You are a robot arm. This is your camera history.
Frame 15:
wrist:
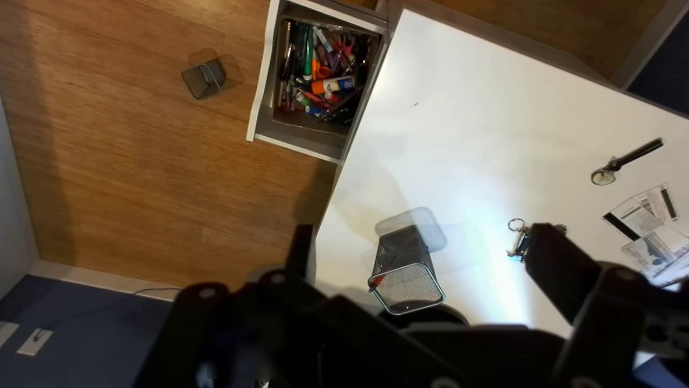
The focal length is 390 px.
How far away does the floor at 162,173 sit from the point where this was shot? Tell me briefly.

Looks like 1.66 m.

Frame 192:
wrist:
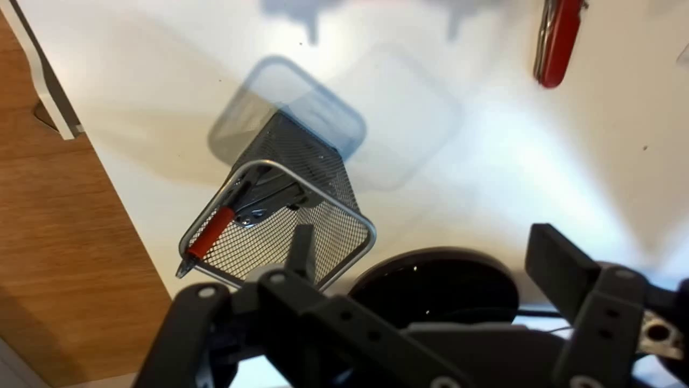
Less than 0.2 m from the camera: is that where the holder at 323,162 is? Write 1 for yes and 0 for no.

0

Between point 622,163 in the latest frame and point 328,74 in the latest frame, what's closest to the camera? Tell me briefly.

Point 328,74 in the latest frame is closer.

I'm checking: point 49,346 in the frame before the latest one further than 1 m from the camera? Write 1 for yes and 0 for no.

1

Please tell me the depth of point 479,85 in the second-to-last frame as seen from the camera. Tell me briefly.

0.53 m.

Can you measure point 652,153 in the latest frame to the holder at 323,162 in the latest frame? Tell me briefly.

About 0.30 m, straight-line.

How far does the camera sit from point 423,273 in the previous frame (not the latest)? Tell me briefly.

Its depth is about 0.66 m.

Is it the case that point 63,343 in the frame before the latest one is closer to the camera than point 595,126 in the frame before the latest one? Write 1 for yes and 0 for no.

0

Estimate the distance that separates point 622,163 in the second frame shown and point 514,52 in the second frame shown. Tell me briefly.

Estimated: 0.16 m.

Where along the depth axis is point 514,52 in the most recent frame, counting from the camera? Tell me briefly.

0.30 m or so.

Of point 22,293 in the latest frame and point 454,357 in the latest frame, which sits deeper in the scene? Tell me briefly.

Point 22,293 in the latest frame is deeper.

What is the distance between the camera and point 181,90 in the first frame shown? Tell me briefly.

Looks like 1.43 m.

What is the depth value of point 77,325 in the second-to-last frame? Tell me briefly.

1.86 m from the camera.

